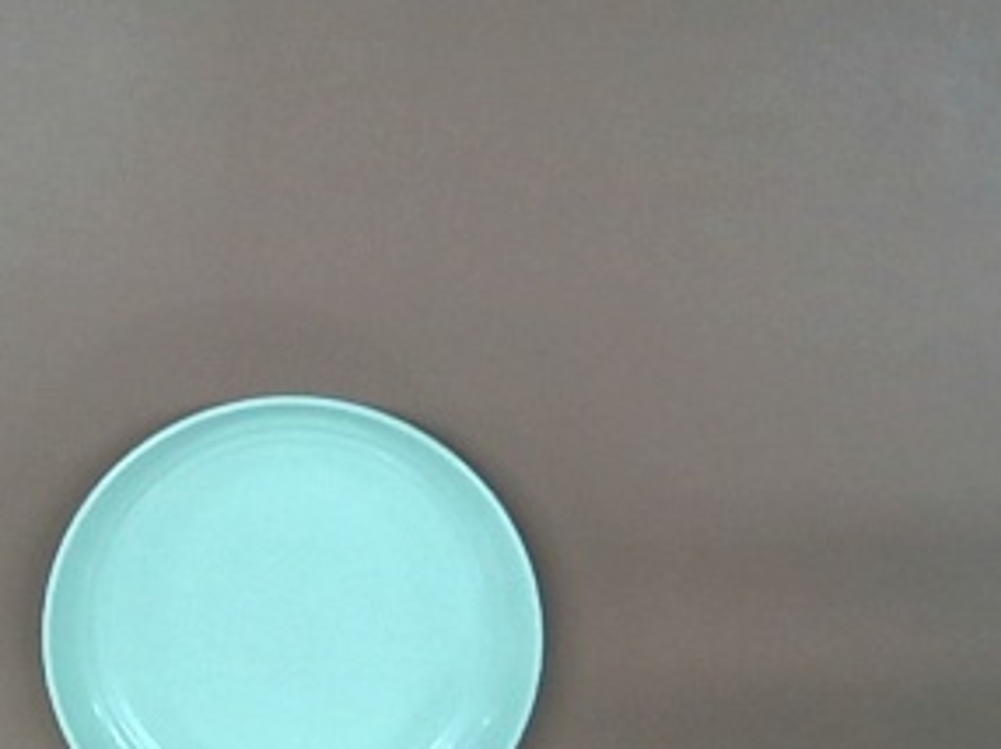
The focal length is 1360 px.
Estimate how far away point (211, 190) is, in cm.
54.1
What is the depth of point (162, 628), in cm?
56.0
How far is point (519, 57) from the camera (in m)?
0.534
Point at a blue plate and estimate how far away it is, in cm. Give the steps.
Position in the image: (292, 628)
Endpoints: (43, 638), (540, 638)
Apparent size = 540 − 43 = 497 px
Real size ≈ 19.9 cm
Depth = focal length × real size ÷ apparent size = 1360 × 19.9 ÷ 497 = 54.5 cm
